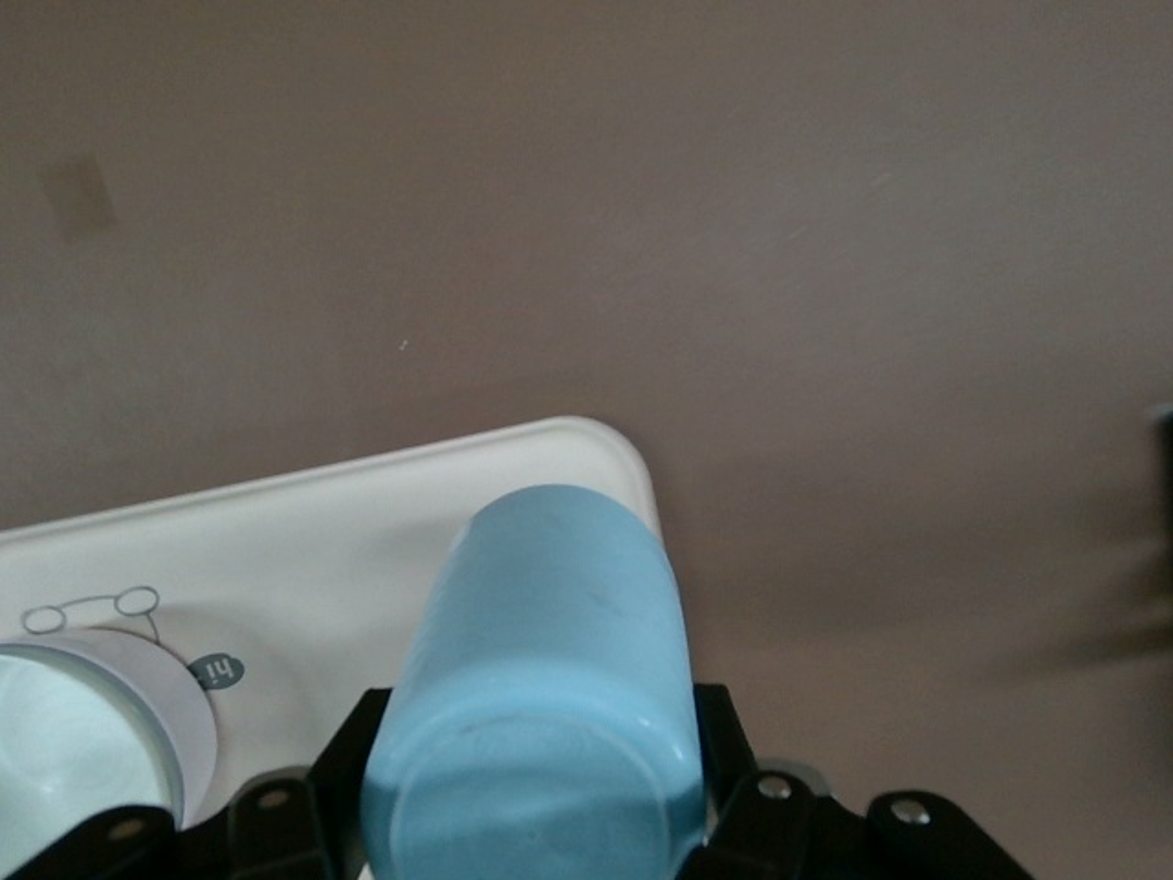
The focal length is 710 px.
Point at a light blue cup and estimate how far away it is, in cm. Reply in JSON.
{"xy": [536, 752], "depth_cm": 10.6}
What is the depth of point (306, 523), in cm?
30.1
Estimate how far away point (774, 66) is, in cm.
28.8
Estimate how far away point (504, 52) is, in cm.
28.6
